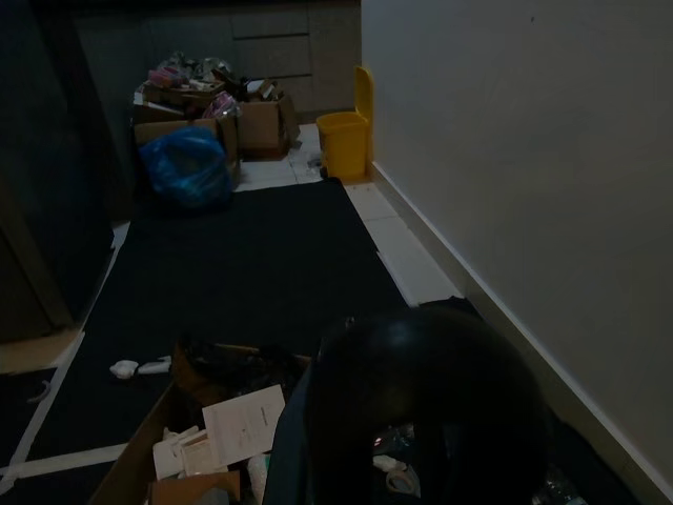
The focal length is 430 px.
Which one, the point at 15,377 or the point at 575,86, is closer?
the point at 575,86

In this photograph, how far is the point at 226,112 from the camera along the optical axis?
1.73m

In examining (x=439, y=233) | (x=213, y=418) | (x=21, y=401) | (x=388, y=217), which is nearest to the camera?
(x=213, y=418)

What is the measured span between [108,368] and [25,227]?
363 mm

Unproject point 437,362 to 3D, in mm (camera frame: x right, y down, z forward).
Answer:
(24, 28, 103)

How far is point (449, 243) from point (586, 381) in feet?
1.75

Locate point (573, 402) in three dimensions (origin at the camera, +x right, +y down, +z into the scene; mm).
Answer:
(424, 279, 760)

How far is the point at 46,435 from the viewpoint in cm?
84.0

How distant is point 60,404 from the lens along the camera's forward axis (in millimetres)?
900

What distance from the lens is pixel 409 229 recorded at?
144.9cm

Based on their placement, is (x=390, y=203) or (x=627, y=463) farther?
(x=390, y=203)

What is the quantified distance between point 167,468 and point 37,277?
62.0cm

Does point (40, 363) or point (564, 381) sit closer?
point (564, 381)

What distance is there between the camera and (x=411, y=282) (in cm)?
120.2

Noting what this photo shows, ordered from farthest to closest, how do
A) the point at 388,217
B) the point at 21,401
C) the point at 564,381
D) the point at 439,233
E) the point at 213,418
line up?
the point at 388,217
the point at 439,233
the point at 21,401
the point at 564,381
the point at 213,418

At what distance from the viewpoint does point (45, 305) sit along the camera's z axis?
1028 millimetres

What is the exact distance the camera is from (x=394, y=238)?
4.630 feet

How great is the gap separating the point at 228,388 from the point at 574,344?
2.018 feet

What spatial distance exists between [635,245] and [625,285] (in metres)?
0.07

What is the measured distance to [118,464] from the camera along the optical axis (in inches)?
24.72

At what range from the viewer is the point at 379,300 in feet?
3.76

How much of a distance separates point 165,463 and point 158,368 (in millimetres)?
341

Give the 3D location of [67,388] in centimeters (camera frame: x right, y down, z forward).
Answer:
(-60.0, 31.2, 93.3)
